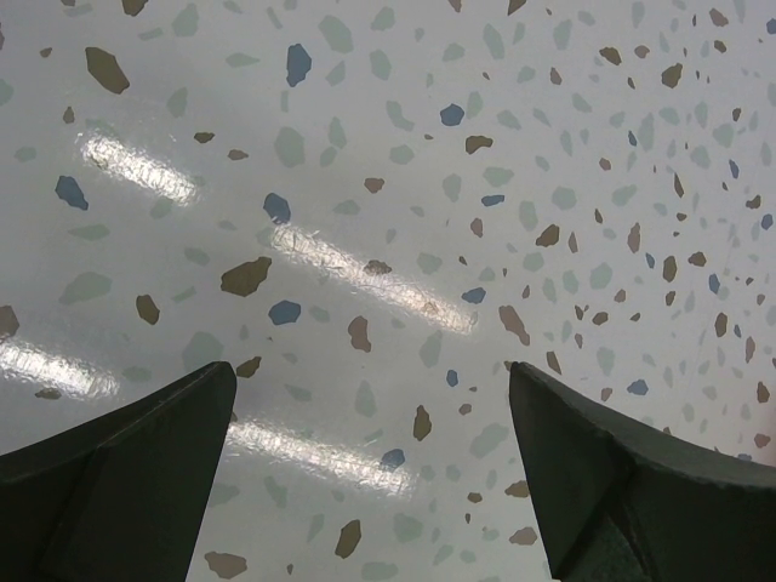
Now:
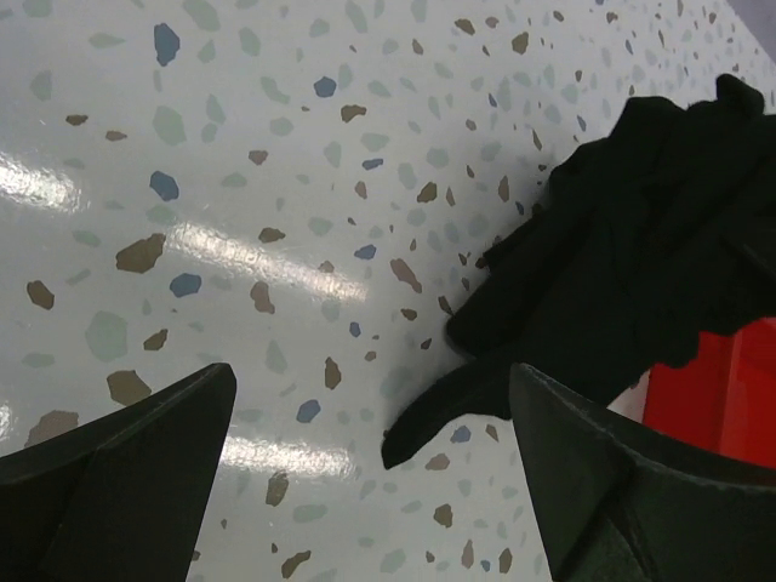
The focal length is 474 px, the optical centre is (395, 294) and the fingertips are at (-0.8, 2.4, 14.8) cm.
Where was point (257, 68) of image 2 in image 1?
[384, 92]
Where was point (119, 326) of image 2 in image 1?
[215, 349]
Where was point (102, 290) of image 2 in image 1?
[204, 310]
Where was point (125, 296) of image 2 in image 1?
[225, 318]
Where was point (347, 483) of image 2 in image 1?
[422, 544]
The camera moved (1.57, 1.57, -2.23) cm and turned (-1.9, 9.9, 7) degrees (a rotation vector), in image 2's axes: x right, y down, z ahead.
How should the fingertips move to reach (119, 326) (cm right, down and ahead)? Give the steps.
Match in image 1: (215, 349)
Lens distortion: small
Corrected for the turn = (215, 349) rotated by (1.9, -9.9, -7) degrees = (123, 366)
Parallax in y = 366 - 326 = 40 px
Pixels from centre = 366 - 294 = 72 px
Depth = (focal length × move down - pixels from centre × move ahead) / parallax = (474 × 1.57 - 72 × (-2.23)) / 40 = (744.18 - (-160.56)) / 40 = 904.74 / 40 = 22.6 cm
Right of the camera = (x - centre x) × depth / focal length = (119 - 395) × 22.6 / 474 = -13.2 cm
Down from the camera = (y - centre y) × depth / focal length = (326 - 294) × 22.6 / 474 = 1.5 cm
Offset = (right, down, depth) - fingertips = (-13.2, 1.5, 22.6) - (-0.8, 2.4, 14.8) = (-12.4, -0.9, 7.8) cm
Between the fingers? no
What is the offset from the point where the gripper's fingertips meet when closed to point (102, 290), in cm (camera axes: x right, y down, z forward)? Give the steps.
Match in image 1: (204, 310)
Lens distortion: small
Corrected for the turn = (204, 310) rotated by (1.9, -9.9, -7) degrees = (104, 326)
Parallax in y = 326 - 290 = 36 px
Pixels from centre = 326 - 294 = 32 px
Depth = (focal length × move down - pixels from centre × move ahead) / parallax = (474 × 1.57 - 32 × (-2.23)) / 36 = (744.18 - (-71.36)) / 36 = 815.54 / 36 = 22.7 cm
Right of the camera ≈ -14.3 cm
Down from the camera ≈ -0.2 cm
Offset = (right, down, depth) - fingertips = (-14.3, -0.2, 22.7) - (-0.8, 2.4, 14.8) = (-13.5, -2.6, 7.9) cm
Between the fingers? no
